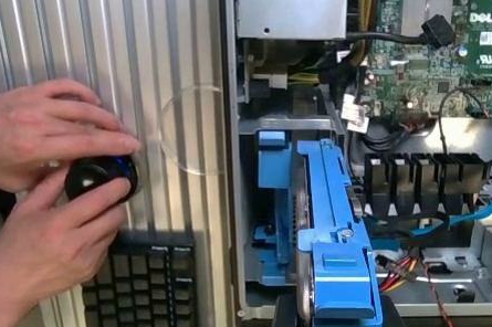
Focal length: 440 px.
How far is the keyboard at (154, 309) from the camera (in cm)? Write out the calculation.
Actual size ≈ 12.1 cm
Endpoints: (85, 313), (195, 307)
Size in the image = √((195 − 85)² + (313 − 307)²) = 110 px
Depth = focal length × actual size ÷ size in the image = 440 × 12.1 ÷ 110 = 48.4 cm
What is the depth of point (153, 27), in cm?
41.5
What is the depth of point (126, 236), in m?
0.477
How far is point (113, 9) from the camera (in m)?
0.409
